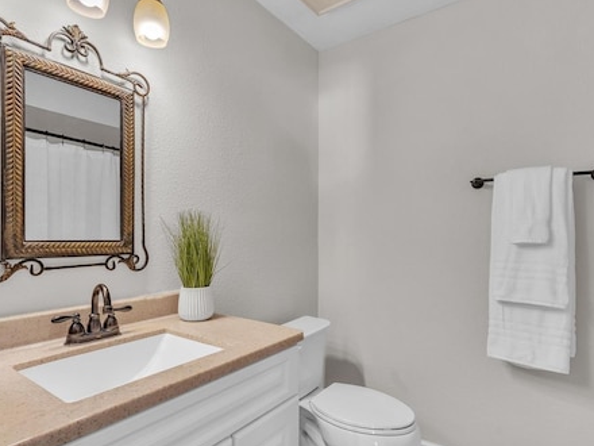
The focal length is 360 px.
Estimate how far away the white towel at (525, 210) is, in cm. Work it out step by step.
Edge pixels: (523, 168), (523, 245)
Physical size ≈ 32.9 cm
Size in the image = 245 - 168 = 77 px
Depth = focal length * physical size / size in the image = 360 * 32.9 / 77 = 153.8 cm
